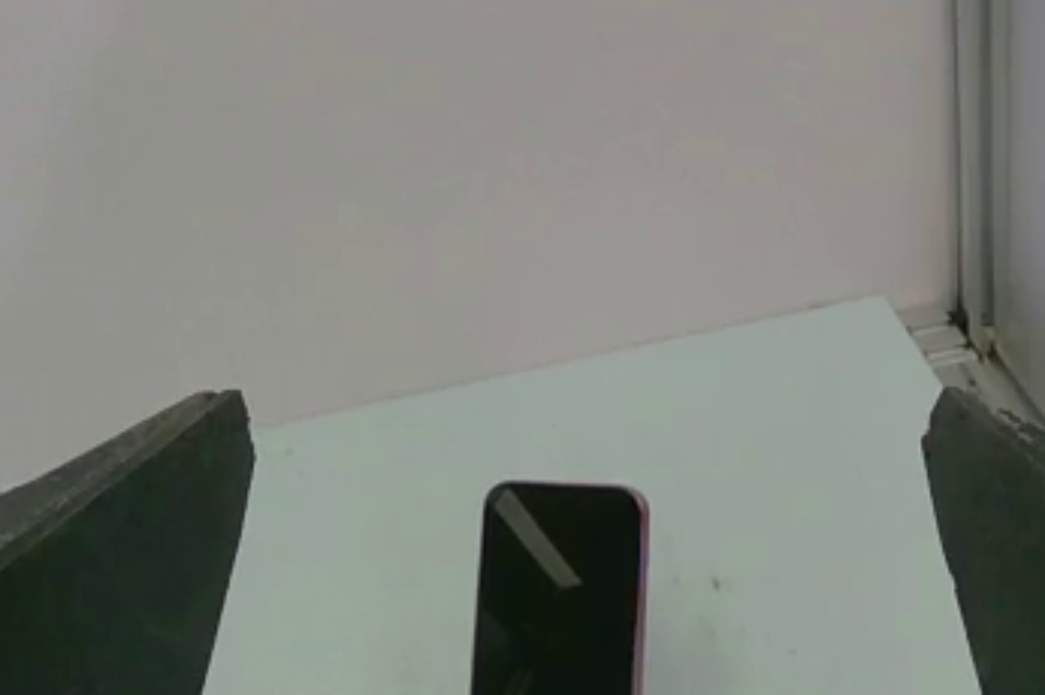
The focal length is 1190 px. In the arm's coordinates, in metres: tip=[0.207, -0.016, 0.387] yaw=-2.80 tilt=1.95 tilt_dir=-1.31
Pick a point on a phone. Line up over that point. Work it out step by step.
Phone: pixel (560, 678)
Spot straight below the gripper: below the picture
Offset right in the picture ≈ -0.062 m
Offset up in the picture ≈ 0.205 m
Picture right, in the arm's axes = (cos(yaw), sin(yaw)) = (cos(-2.80), sin(-2.80)) = (-0.942, -0.335)
Picture up, in the arm's axes = (-sin(yaw), cos(yaw)) = (0.335, -0.942)
Move = offset right × picture right + offset up × picture up = -0.062 × (-0.942, -0.335) + 0.205 × (0.335, -0.942) = (0.127, -0.172) m
New position = tip + move = (0.207, -0.016) + (0.127, -0.172) = (0.334, -0.188) m
Distance to move = √(0.127² + (-0.172)²) = 0.214 m
Lined up before the move (within 0.02 m)? 0.214 ≥ 0.02, so no
